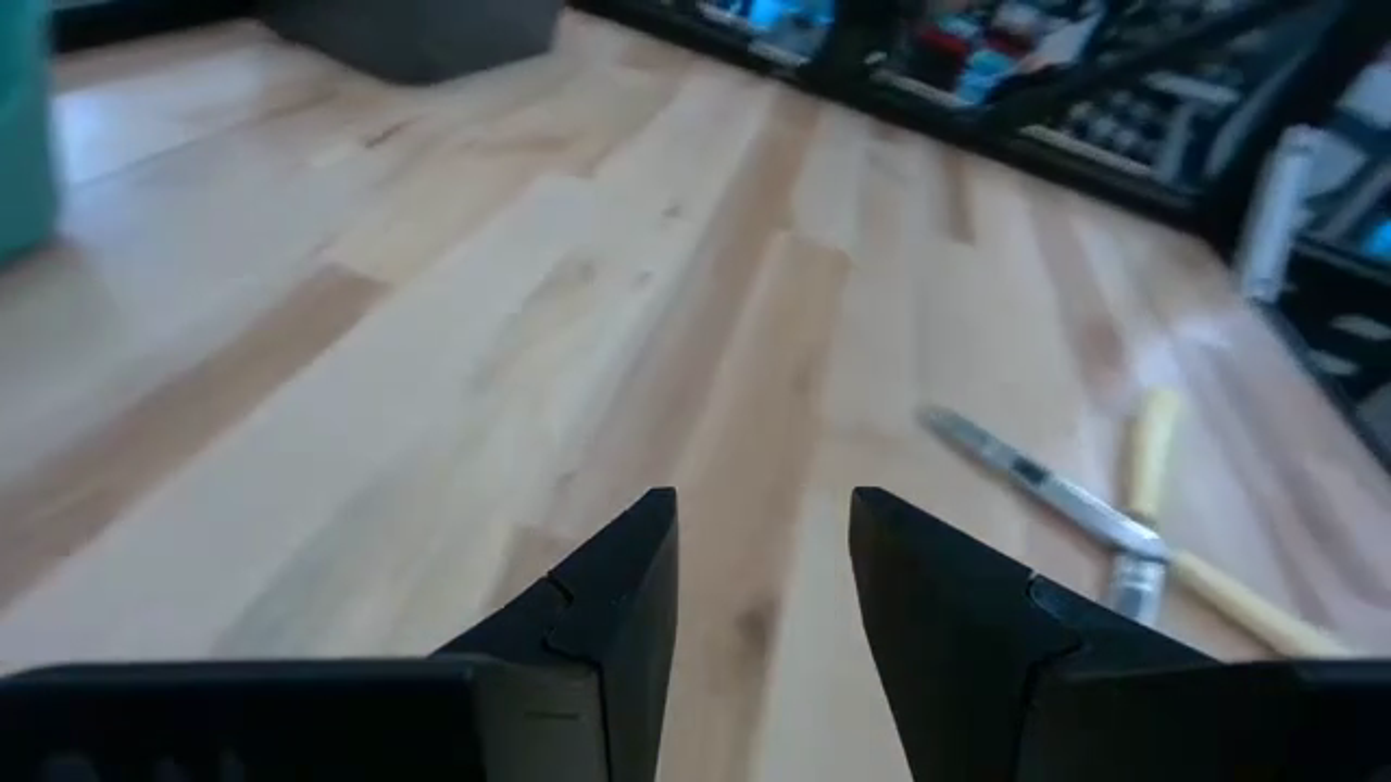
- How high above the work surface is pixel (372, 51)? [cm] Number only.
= 1.5
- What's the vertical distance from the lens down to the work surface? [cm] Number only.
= 17.7
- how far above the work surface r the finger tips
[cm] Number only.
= 9.6
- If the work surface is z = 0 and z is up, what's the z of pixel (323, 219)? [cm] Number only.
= 0.0
